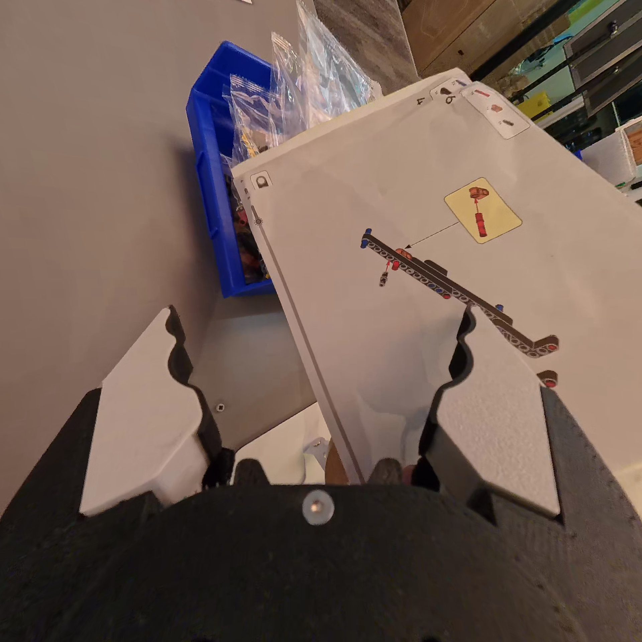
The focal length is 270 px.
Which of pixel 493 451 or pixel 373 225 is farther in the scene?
pixel 373 225

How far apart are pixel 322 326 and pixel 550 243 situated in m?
0.131

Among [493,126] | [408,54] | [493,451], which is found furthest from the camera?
[408,54]

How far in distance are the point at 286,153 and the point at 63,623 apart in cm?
23.8

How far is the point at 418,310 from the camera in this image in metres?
0.153

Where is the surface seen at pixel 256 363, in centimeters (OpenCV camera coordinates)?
(-7.3, 4.9, 30.6)

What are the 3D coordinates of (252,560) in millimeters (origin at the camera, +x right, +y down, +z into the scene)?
(-11, 38, 43)

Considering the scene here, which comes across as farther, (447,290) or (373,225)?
(373,225)

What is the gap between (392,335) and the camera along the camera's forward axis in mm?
153

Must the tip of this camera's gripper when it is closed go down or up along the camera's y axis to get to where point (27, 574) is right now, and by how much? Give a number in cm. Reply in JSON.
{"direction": "down", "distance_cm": 5.7}

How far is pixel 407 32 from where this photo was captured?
245.4 centimetres

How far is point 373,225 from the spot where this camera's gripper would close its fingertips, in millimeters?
63

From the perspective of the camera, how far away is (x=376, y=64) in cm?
202.0

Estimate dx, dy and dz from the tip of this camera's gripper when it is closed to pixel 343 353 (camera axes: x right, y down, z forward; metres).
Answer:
(0.013, 0.034, 0.004)

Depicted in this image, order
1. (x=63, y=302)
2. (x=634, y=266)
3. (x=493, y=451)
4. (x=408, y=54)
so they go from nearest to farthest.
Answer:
(x=493, y=451) < (x=634, y=266) < (x=63, y=302) < (x=408, y=54)

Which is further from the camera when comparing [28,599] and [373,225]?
[373,225]

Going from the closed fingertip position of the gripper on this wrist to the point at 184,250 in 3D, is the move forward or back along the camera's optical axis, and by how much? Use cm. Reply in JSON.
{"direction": "forward", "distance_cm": 12.6}

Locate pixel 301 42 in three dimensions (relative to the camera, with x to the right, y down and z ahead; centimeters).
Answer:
(-1.5, -21.0, 20.3)

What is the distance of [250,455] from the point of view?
0.918 ft

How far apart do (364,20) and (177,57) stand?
263.6 cm

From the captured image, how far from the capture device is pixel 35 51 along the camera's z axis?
23.3 cm

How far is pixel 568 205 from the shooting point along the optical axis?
14.7cm

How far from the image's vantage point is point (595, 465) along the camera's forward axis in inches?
2.37

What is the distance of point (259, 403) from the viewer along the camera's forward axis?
299mm

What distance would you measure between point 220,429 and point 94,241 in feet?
0.673

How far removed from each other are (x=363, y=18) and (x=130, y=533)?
303.8cm

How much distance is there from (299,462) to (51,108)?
1.354 feet
